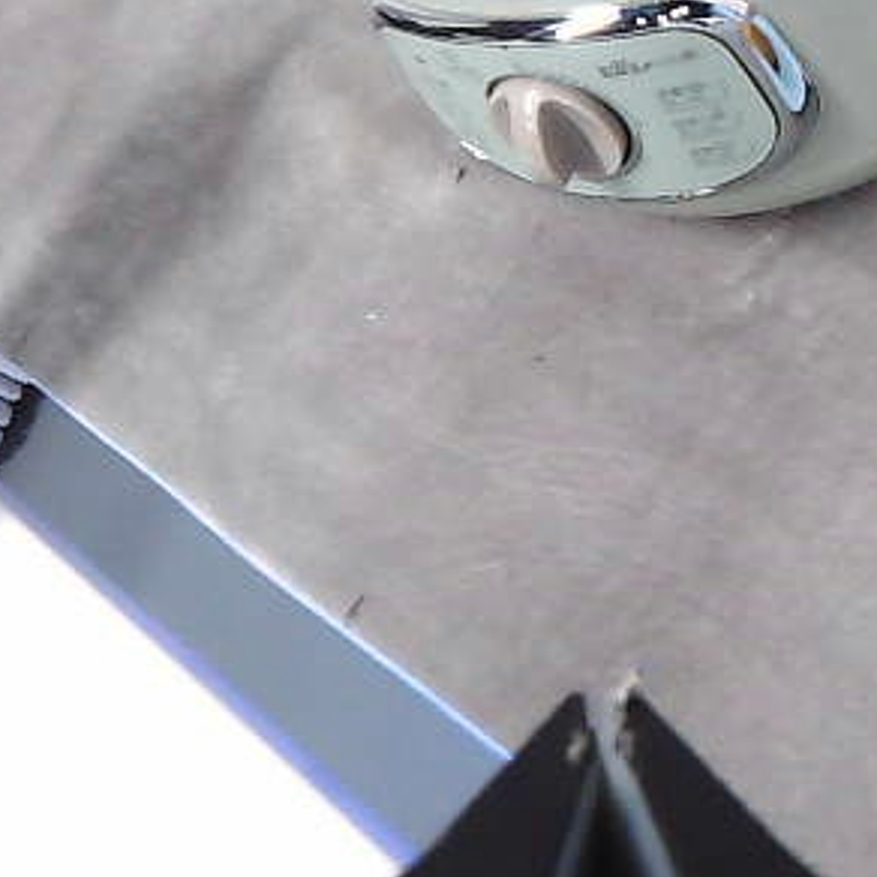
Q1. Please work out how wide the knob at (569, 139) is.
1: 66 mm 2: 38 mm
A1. 2

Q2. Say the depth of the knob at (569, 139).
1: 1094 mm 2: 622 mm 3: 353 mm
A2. 3

